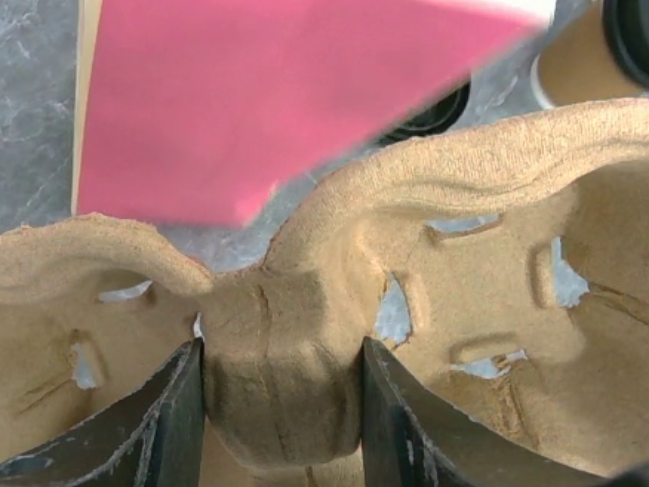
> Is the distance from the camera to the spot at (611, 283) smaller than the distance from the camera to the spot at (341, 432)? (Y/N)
N
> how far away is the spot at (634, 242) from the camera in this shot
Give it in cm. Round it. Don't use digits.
fourteen centimetres
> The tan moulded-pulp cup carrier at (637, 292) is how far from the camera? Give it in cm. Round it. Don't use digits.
fifteen centimetres
